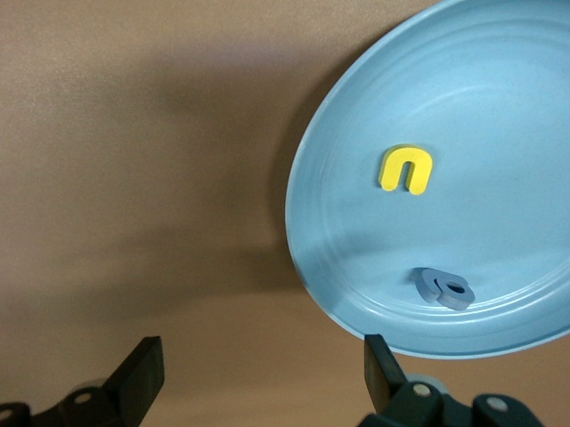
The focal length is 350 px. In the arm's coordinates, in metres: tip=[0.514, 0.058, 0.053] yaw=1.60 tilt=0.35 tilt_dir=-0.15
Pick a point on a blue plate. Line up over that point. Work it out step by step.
Blue plate: pixel (499, 107)
Going straight down, the gripper lands at: (274, 270)
Error right in the image ~ 0.111 m
Error up in the image ~ 0.099 m
Image right, in the arm's axes = (cos(yaw), sin(yaw)) = (cos(1.60), sin(1.60)) = (-0.029, 1.000)
Image up, in the arm's axes = (-sin(yaw), cos(yaw)) = (-1.000, -0.029)
Move = error right * image right + error up * image up = 0.111 * (-0.029, 1.000) + 0.099 * (-1.000, -0.029) = (-0.102, 0.108) m
New position = tip + move = (0.514, 0.058) + (-0.102, 0.108) = (0.412, 0.166) m
Distance to move = sqrt((-0.102)**2 + 0.108**2) = 0.149 m
Lined up before moving (within 0.02 m)? 0.149 >= 0.02, so no
